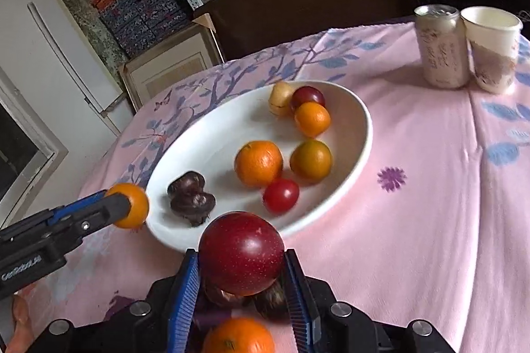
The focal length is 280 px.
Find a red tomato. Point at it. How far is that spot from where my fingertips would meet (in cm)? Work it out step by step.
Where the fingertips would meet: at (244, 263), depth ≈ 12.9 cm
Red tomato: at (281, 194), depth ≈ 22.0 cm
Forward = object depth − fingertip depth = 22.0 − 12.9 = 9.1 cm
Right of the fingertips ≈ 3.0 cm
Down from the fingertips ≈ -3.1 cm
Distance = √(forward² + right² + down²) = √(9.1² + 3.0² + (-3.1)²) = 10.1 cm
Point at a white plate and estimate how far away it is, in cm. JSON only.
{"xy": [208, 147], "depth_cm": 36.8}
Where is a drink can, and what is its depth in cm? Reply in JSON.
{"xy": [439, 25], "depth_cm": 19.5}
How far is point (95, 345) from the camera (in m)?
0.06
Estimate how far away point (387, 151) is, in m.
0.23
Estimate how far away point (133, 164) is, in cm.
47.7
